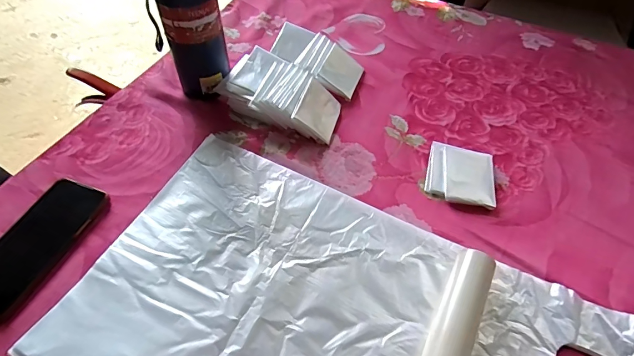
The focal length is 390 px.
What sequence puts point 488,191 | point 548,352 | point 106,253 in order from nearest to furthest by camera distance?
point 548,352 < point 106,253 < point 488,191

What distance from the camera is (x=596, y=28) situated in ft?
3.696

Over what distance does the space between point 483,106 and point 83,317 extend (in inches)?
22.92

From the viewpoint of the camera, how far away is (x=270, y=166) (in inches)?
19.73

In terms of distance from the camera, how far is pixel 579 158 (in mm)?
534

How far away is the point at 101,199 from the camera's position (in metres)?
0.467

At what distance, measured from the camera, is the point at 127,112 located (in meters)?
0.567

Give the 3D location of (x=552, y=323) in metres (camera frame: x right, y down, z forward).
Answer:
(0.237, 0.146, 0.389)

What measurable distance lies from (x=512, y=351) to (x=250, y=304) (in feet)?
0.859

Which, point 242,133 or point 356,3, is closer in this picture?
point 242,133

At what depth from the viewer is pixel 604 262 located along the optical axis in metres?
0.441

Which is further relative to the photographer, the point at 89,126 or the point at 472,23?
the point at 472,23

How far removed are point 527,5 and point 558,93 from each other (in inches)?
28.15

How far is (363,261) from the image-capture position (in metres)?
0.427

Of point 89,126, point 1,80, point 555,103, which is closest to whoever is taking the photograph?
point 89,126

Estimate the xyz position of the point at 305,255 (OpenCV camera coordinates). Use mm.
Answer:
(-13, 86, 429)

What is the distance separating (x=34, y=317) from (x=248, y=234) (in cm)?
22.4

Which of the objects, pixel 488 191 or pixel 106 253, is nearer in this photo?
pixel 106 253

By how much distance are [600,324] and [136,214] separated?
519 mm

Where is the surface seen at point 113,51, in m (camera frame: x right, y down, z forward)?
(-0.852, -0.529, 1.621)

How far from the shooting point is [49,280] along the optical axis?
410mm

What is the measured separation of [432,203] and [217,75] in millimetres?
349

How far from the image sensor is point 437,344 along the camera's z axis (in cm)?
35.5
